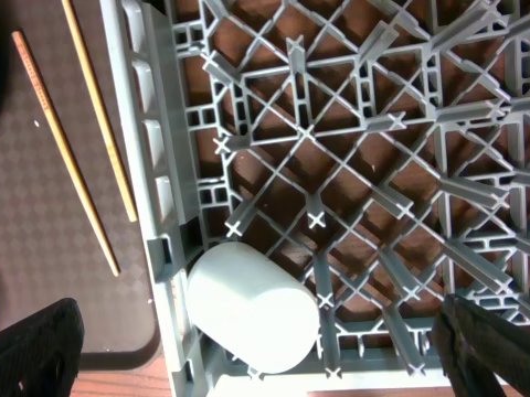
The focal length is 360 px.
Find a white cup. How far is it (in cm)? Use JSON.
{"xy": [252, 308], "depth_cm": 21.3}
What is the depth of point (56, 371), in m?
0.082
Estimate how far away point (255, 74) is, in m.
0.288
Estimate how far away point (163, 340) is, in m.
0.243
